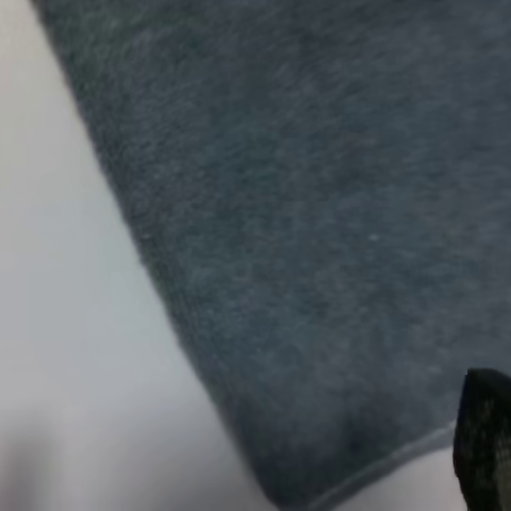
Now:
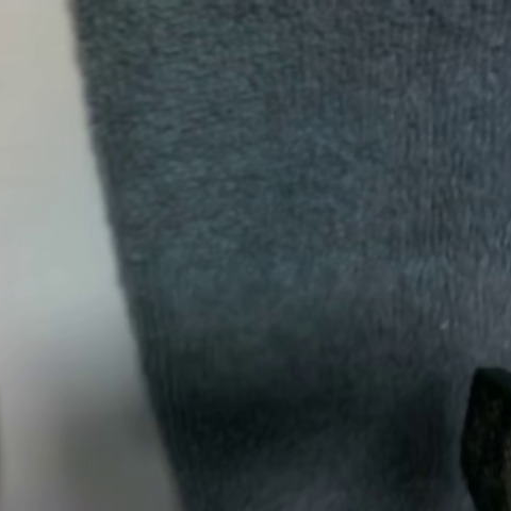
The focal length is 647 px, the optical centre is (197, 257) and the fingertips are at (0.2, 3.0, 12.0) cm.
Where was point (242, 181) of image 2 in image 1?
[207, 168]
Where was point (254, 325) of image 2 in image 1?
[242, 267]
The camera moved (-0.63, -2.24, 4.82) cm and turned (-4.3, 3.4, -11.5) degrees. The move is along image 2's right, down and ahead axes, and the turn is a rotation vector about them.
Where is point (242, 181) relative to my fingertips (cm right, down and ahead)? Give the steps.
Same point in image 1: (207, 168)
Lens distortion: small
With the camera's turn undone = (207, 168) rotated by (4.3, -3.4, 11.5) degrees = (191, 118)
Disparity in y = 118 - 181 = -63 px
Pixels from centre = 118 - 257 = -139 px
Depth = (focal length · move down - pixels from centre · move ahead) / disparity = (647 · (-2.24) - (-139) · 4.82) / (-63) = (-1449.28 - (-669.98)) / (-63) = -779.3 / (-63) = 12.4 cm
Right of the camera = (x - centre x) · depth / focal length = (242 - 197) · 12.4 / 647 = 0.9 cm
Down from the camera = (y - centre y) · depth / focal length = (181 - 257) · 12.4 / 647 = -1.5 cm
Offset = (right, down, depth) - fingertips = (0.9, -1.5, 12.4) - (0.2, 3.0, 12.0) = (0.7, -4.5, 0.4) cm
Between the fingers? no
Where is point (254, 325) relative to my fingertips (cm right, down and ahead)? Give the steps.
Same point in image 1: (242, 267)
Lens distortion: small
With the camera's turn undone = (242, 267) rotated by (4.3, -3.4, 11.5) degrees = (206, 224)
Disparity in y = 224 - 325 = -101 px
Pixels from centre = 224 - 257 = -33 px
Depth = (focal length · move down - pixels from centre · move ahead) / disparity = (647 · (-2.24) - (-33) · 4.82) / (-101) = (-1449.28 - (-159.06)) / (-101) = -1290.22 / (-101) = 12.8 cm
Right of the camera = (x - centre x) · depth / focal length = (254 - 197) · 12.8 / 647 = 1.1 cm
Down from the camera = (y - centre y) · depth / focal length = (325 - 257) · 12.8 / 647 = 1.3 cm
Offset = (right, down, depth) - fingertips = (1.1, 1.3, 12.8) - (0.2, 3.0, 12.0) = (0.9, -1.7, 0.8) cm
Between the fingers? maybe
